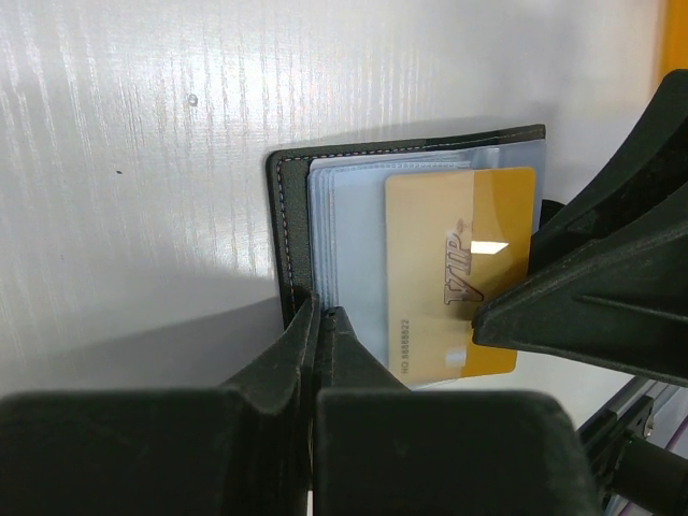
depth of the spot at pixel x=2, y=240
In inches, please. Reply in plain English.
Along the camera's viewing axis, the spot at pixel x=2, y=240 is 3.7 in out.
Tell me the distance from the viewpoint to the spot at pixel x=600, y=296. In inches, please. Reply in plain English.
Relative to the camera, the spot at pixel x=600, y=296 sits at a depth of 5.5 in.
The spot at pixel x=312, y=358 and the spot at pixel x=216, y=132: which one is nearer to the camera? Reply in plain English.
Comparing the spot at pixel x=312, y=358 and the spot at pixel x=216, y=132, the smaller distance from the camera belongs to the spot at pixel x=312, y=358.
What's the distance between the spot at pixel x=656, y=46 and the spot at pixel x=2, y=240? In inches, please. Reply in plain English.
The direct distance between the spot at pixel x=656, y=46 and the spot at pixel x=2, y=240 works out to 15.6 in.
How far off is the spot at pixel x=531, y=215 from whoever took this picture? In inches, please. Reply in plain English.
The z-distance from the camera to the spot at pixel x=531, y=215 is 5.9 in.
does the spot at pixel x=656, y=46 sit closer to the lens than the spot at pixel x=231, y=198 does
No.
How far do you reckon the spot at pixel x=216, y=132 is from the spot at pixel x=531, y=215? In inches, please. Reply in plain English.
Between the spot at pixel x=216, y=132 and the spot at pixel x=531, y=215, the distance is 4.3 in.
